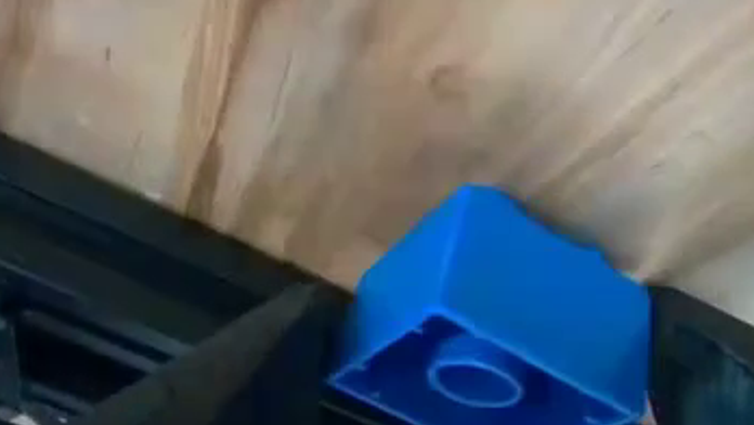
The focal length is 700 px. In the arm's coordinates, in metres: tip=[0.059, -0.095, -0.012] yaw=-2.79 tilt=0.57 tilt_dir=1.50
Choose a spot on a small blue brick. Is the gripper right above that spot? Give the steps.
Small blue brick: at (497, 330)
Going straight down, the gripper lands at: (491, 319)
Offset right in the picture ≈ 0.002 m
Offset up in the picture ≈ 0.017 m
Picture right, in the arm's axes = (cos(yaw), sin(yaw)) = (cos(-2.79), sin(-2.79)) = (-0.939, -0.344)
Picture up, in the arm's axes = (-sin(yaw), cos(yaw)) = (0.344, -0.939)
Move = offset right · picture right + offset up · picture up = 0.002 · (-0.939, -0.344) + 0.017 · (0.344, -0.939) = (0.004, -0.017) m
New position = tip + move = (0.059, -0.095) + (0.004, -0.017) = (0.063, -0.112) m
Length of the move = √(0.004² + (-0.017)²) = 0.017 m
Lined up (within 0.02 m)? 0.017 < 0.02, so yes
